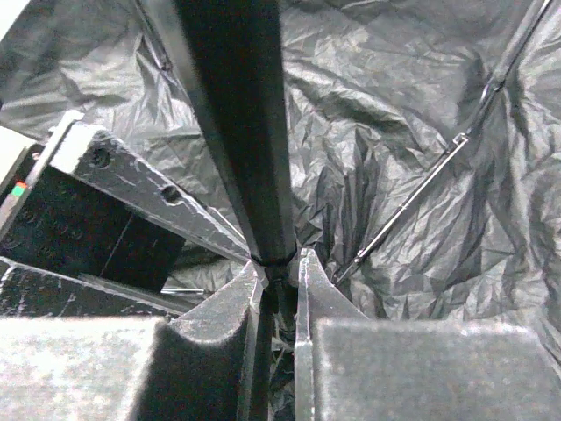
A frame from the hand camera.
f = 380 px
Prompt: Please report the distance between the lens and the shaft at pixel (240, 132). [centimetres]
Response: Roughly 4.9 centimetres.

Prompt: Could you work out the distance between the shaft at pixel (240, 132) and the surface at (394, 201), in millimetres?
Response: Roughly 293 millimetres.

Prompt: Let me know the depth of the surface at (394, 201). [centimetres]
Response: Roughly 32.3 centimetres.

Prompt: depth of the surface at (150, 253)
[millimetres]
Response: Roughly 201 millimetres.

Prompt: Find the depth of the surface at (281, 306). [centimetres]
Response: Roughly 11.2 centimetres.

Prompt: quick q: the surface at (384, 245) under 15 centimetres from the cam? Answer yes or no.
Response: No.

